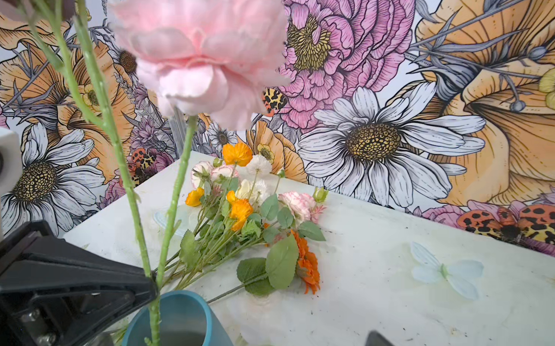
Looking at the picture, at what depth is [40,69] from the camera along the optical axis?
0.53m

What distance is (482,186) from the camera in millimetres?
506

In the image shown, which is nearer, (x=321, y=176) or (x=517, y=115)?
(x=517, y=115)

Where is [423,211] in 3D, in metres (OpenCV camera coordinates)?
(0.303, 0.081, 0.582)

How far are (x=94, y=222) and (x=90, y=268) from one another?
60.4cm

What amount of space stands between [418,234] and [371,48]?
13.25 inches

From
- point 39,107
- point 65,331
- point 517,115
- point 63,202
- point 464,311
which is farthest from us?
point 63,202

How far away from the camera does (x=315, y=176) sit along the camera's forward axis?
2.262ft

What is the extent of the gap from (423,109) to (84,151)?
802 mm

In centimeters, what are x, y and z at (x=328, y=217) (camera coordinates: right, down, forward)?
(11.0, 9.7, 57.8)

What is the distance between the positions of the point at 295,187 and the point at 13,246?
0.58 metres

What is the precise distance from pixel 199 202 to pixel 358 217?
0.38 metres

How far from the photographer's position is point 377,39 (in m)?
0.49

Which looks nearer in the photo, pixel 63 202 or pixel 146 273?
pixel 146 273

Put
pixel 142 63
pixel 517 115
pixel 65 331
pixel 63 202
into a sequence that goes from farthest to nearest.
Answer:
1. pixel 63 202
2. pixel 517 115
3. pixel 65 331
4. pixel 142 63

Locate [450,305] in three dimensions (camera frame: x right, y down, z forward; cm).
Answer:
(25.9, 19.2, 40.7)

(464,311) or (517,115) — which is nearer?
(464,311)

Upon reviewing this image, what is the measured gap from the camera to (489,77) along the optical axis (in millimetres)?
441

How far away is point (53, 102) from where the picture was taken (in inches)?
22.04

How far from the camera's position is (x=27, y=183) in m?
0.53

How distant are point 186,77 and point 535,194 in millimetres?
585

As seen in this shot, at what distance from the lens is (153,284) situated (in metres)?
0.14

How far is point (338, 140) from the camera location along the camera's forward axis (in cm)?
61.1
